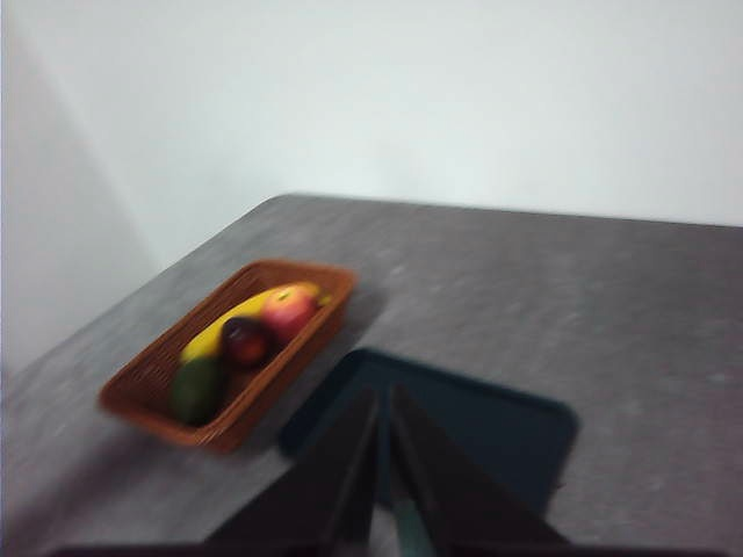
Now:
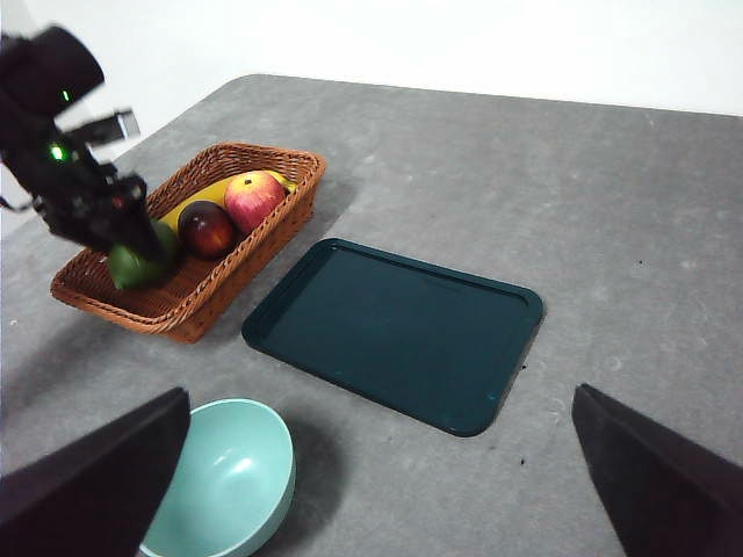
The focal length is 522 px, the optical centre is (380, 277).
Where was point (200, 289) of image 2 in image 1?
[238, 401]
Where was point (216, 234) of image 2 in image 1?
[254, 347]
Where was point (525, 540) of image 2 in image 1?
out of view
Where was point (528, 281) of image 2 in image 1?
[558, 393]
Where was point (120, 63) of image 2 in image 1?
[168, 183]
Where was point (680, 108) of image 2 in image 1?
[695, 221]
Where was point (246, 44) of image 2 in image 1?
[284, 167]
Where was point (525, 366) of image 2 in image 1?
[561, 485]
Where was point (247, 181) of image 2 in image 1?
[283, 296]
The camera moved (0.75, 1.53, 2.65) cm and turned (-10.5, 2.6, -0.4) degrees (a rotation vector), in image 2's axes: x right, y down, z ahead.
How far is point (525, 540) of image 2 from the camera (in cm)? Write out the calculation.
Match in image 1: out of view, so can't triangulate
Depth by eye ≈ 35.1 cm
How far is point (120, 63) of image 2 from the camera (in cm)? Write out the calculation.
Match in image 1: (168, 183)
Lens distortion: small
Without the rotation = (168, 183) rotated by (10.5, -2.6, 0.4) degrees = (129, 75)
Parallax in y = 75 - 63 = 12 px
Pixels from centre = 75 - 277 = -202 px
Depth = (focal length × move down - pixels from centre × move ahead) / parallax = (522 × 1.53 - (-202) × 2.65) / 12 = (798.66 - (-535.3)) / 12 = 1333.96 / 12 = 111.2 cm
